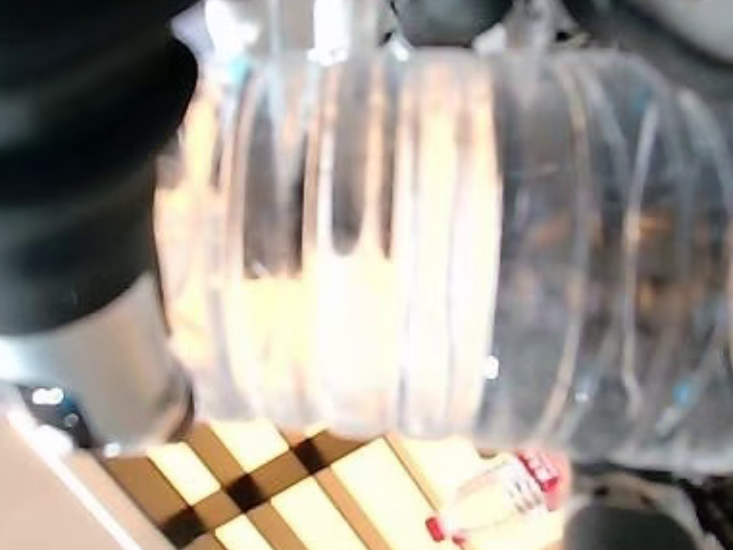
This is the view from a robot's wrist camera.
the spot at <499, 20> behind the spot at <52, 331> (depth): 4.6 centimeters
camera depth of the spot at <495, 233>: 10.7 centimeters
the spot at <166, 33>/the spot at <66, 377> closer to camera: the spot at <166, 33>
the spot at <118, 106> depth from viewpoint: 5.9 centimeters
